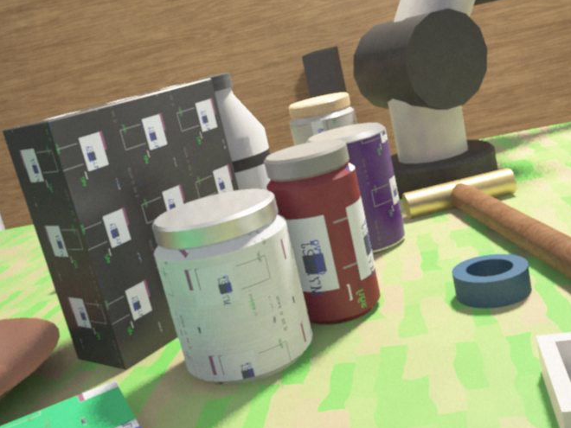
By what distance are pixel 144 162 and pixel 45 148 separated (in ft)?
0.24

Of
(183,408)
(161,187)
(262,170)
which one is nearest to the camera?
(183,408)

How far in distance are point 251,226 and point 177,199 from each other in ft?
0.44

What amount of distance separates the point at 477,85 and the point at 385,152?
0.20 meters

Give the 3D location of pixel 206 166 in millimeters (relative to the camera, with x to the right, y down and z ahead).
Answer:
(-65, -39, 543)

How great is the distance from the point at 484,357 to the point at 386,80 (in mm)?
420

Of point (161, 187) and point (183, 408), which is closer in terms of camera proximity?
point (183, 408)

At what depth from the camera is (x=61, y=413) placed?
404 mm

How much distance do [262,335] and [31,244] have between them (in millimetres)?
684

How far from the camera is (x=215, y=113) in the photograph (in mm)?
552

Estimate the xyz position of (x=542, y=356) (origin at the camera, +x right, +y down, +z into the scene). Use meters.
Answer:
(0.129, 0.072, 0.336)

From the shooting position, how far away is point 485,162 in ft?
2.42

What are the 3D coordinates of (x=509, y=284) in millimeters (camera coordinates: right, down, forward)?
(147, 46, 440)

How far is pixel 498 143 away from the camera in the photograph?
92.5 cm

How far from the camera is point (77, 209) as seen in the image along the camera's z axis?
45.0cm

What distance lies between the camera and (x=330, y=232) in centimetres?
45.3

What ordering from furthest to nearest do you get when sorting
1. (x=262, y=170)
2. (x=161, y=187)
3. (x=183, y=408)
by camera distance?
(x=262, y=170) → (x=161, y=187) → (x=183, y=408)

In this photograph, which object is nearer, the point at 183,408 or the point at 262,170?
the point at 183,408

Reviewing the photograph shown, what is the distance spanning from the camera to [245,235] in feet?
1.32

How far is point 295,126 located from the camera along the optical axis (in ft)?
2.56

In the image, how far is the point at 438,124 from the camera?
0.74 metres

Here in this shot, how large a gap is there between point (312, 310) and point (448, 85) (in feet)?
1.17
